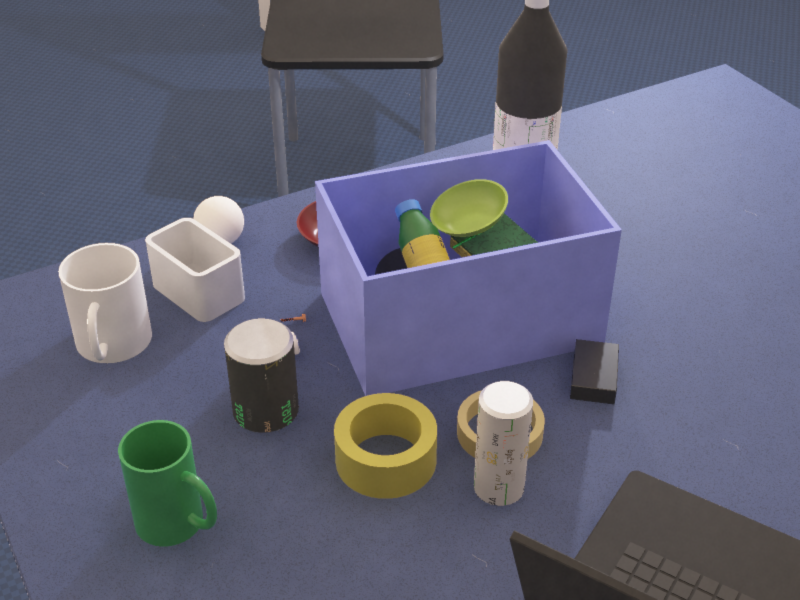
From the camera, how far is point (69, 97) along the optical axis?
11.559 feet

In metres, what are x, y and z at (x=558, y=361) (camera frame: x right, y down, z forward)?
(0.188, 0.073, 1.364)

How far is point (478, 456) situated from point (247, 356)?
0.862ft

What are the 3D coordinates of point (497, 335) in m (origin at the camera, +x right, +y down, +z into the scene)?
(0.112, 0.041, 1.320)

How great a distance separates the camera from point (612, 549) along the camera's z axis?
3.715ft

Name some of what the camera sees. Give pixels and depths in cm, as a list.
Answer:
- can (262, 375): 121.3 cm

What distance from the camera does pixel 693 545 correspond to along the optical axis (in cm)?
113.6

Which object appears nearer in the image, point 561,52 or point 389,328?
point 389,328

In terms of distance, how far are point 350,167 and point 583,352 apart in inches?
76.98

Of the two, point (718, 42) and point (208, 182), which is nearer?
point (208, 182)

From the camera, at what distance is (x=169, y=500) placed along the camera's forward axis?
111.1 centimetres

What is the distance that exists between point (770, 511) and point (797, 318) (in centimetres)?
32.8

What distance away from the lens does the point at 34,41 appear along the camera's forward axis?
150.17 inches

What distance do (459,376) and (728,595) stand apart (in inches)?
15.69

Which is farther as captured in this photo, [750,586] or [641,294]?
[641,294]

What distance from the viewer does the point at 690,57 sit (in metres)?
3.727

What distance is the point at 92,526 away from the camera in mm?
1170

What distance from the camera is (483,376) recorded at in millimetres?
1343
